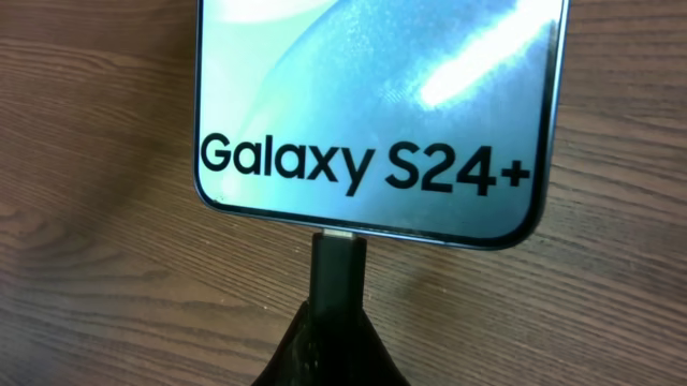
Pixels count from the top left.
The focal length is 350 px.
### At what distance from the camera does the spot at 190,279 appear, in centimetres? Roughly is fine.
25 centimetres

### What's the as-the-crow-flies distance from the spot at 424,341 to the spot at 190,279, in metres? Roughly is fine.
0.16 metres

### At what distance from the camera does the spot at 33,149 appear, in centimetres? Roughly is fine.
33 centimetres

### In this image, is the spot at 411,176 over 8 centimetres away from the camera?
No

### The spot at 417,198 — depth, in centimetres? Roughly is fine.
7 centimetres

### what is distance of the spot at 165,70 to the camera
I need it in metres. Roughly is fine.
0.30 metres

